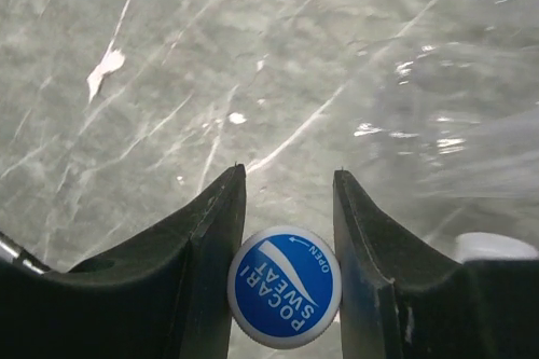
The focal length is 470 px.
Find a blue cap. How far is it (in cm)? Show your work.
Location: (284, 272)
Edge pixels: (284, 226), (284, 348)
Size in pixels = 348 - 226 = 122 px
Physical size ~ 2.8 cm
Depth = focal length * physical size / size in pixels = 470 * 2.8 / 122 = 10.8 cm
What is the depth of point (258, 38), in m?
0.229
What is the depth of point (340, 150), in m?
0.219
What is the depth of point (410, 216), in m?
0.211
